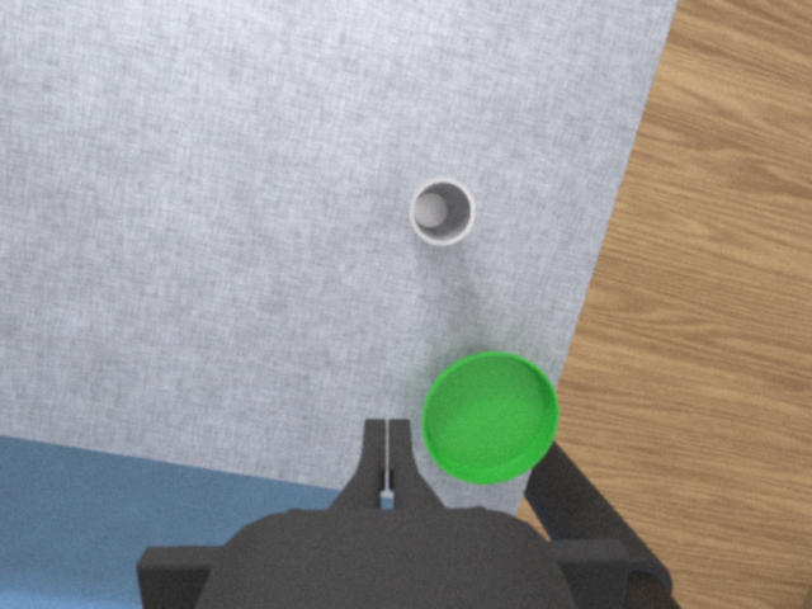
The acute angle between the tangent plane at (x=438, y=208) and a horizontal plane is 1°.
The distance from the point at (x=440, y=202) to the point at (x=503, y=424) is 222 mm.
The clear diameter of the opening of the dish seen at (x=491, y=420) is 126 mm.
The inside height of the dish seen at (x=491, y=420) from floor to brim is 17 mm.
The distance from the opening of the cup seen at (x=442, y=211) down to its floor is 55 mm.
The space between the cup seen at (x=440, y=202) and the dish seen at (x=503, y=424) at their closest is 112 mm.
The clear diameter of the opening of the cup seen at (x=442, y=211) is 45 mm.
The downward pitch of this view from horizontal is 77°.
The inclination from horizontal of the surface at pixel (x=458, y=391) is 0°.
